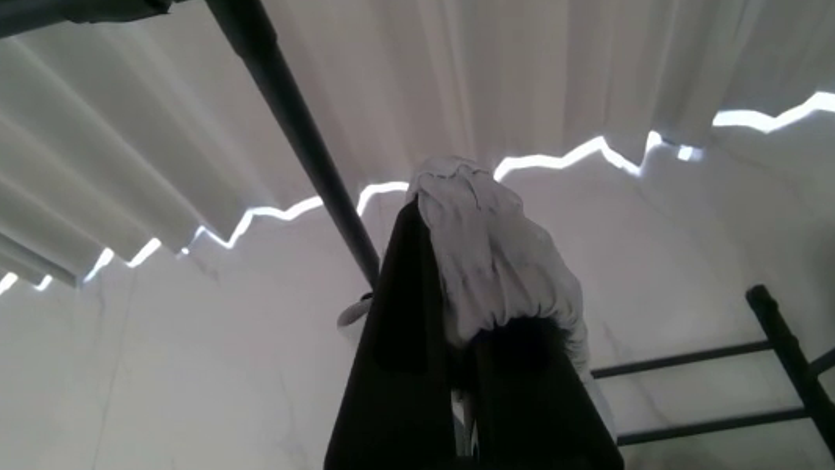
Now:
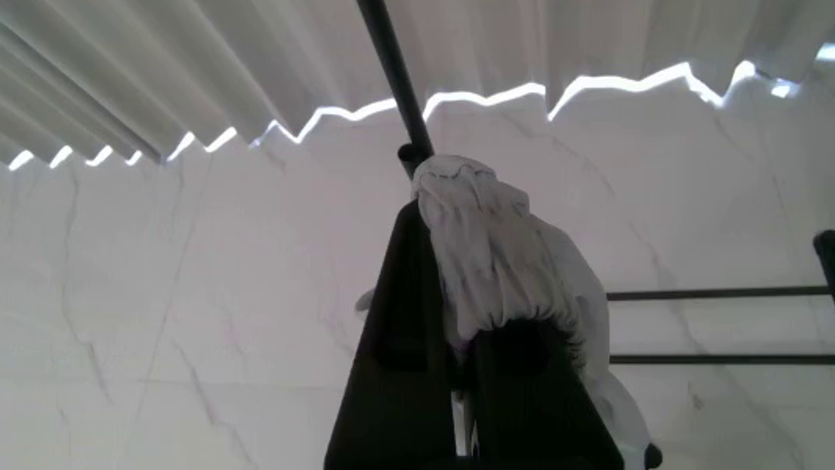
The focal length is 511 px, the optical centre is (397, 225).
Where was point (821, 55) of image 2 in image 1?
[716, 122]
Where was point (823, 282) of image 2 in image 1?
[763, 337]
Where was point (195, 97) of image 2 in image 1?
[110, 214]
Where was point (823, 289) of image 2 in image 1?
[764, 344]
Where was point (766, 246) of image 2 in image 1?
[706, 307]
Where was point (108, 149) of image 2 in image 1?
[12, 276]
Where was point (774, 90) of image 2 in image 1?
[679, 155]
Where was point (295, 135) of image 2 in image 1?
[225, 240]
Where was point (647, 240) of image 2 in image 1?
[597, 314]
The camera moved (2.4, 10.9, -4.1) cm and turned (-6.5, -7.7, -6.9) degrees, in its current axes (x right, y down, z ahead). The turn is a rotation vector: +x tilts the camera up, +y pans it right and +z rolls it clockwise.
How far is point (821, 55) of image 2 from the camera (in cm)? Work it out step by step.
Match in image 1: (716, 122)
Lens distortion: small
Without the rotation = (716, 122) rotated by (6.5, 7.7, 6.9) degrees = (847, 95)
Shift in y = 95 − 55 = 40 px
Pixels from centre = 95 − 225 = -130 px
Depth = (focal length × move down − pixels from centre × move ahead) ÷ shift = (511 × 10.9 − (-130) × (-4.1)) ÷ 40 = (5569.9 − 533) ÷ 40 = 5036.9 ÷ 40 = 125.9 cm
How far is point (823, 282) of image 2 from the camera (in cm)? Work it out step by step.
Match in image 1: (763, 337)
Lens distortion: small
Without the rotation = (763, 337) rotated by (6.5, 7.7, 6.9) degrees = (852, 338)
Shift in y = 338 − 282 = 56 px
Pixels from centre = 338 − 225 = 113 px
Depth = (focal length × move down − pixels from centre × move ahead) ÷ shift = (511 × 10.9 − 113 × (-4.1)) ÷ 56 = (5569.9 − (-463.3)) ÷ 56 = 6033.2 ÷ 56 = 107.7 cm
